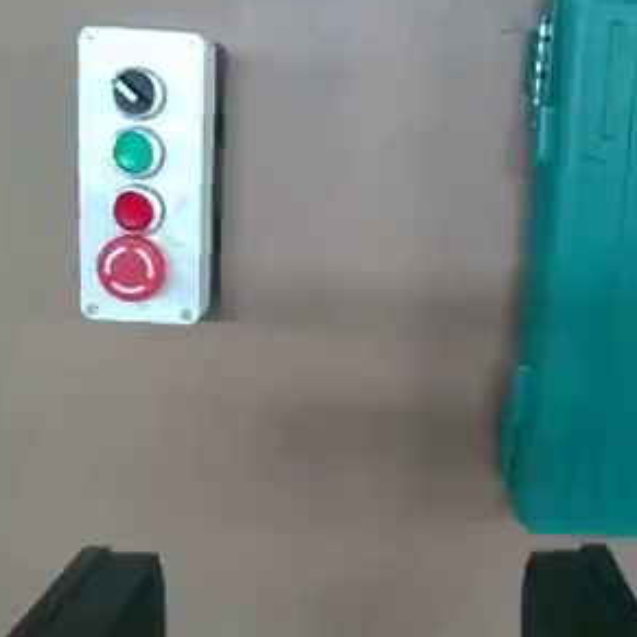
**Imagine wiping the image blank with a sideways stroke beginning at the left border. Does the green button located at (136, 147) vanish ahead of the centre point?**
yes

**Scanning this photo from top to bottom, which do you reach first, the green button located at (136, 147) or the red emergency stop button located at (130, 265)?**
the green button

